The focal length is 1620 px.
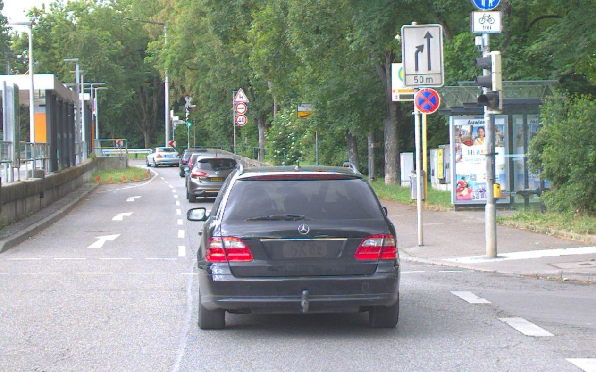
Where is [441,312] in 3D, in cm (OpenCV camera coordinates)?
(144, 126, 1615)

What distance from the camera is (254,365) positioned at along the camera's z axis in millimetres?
11897

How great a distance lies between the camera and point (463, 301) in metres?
17.8

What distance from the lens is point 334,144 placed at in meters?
69.2

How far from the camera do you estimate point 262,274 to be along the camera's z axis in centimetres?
1310

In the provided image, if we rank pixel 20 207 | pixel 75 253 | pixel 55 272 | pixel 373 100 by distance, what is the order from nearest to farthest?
pixel 55 272
pixel 75 253
pixel 20 207
pixel 373 100

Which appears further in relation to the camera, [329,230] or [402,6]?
[402,6]

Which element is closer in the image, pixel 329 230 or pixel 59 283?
pixel 329 230

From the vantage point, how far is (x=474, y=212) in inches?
1438

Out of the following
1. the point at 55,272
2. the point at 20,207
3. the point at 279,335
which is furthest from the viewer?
the point at 20,207

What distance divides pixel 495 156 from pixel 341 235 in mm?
24091

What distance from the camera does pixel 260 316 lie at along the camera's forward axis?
1405 centimetres

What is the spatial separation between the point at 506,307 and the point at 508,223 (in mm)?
15177

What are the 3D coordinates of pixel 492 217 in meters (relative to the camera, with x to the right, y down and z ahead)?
(4.19, 0.68, 34.79)

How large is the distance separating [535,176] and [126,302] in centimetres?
1995

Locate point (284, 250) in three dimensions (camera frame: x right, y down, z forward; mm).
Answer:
(-112, 513, 13038)

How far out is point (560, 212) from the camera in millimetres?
32276

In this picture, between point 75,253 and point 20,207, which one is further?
point 20,207

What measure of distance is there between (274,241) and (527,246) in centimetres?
1304

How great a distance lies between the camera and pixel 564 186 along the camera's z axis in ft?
104

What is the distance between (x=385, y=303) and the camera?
13.3m

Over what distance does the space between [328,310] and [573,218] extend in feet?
59.2

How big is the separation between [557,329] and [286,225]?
303 cm
